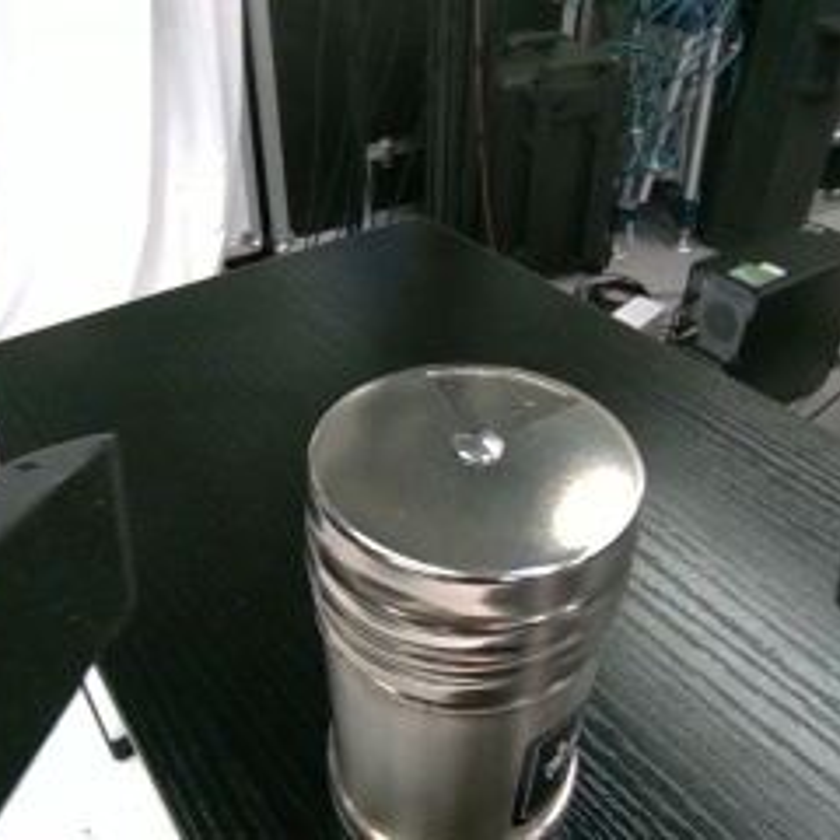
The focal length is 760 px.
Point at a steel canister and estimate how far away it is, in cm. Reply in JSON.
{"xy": [474, 593], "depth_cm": 7.7}
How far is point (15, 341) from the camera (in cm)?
26.3
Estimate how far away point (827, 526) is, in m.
0.193
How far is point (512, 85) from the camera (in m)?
1.740
